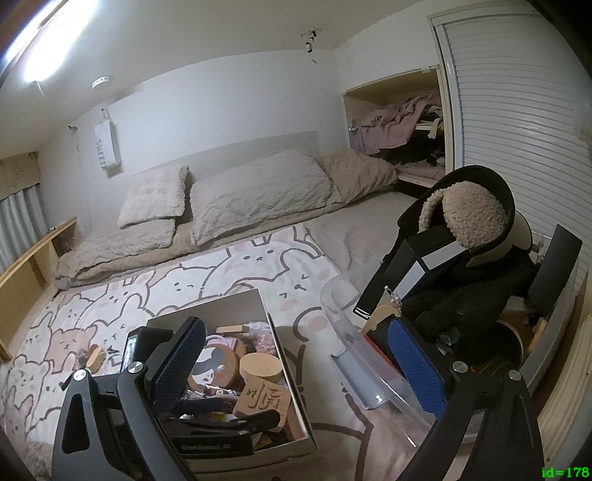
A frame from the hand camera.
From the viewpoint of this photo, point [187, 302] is 61.5 centimeters away.
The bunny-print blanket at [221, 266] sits 76.8 centimeters from the camera.
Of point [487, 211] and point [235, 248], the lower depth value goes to point [487, 211].
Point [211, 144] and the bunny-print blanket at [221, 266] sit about 81.2 centimeters from each other.
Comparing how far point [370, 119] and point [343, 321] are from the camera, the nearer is point [343, 321].
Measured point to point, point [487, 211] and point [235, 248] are 81.5 centimeters apart.
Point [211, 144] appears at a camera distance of 114.5 centimeters.
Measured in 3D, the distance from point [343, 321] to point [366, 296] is 9.9 centimeters.
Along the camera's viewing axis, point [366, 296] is 31.1 centimeters out.
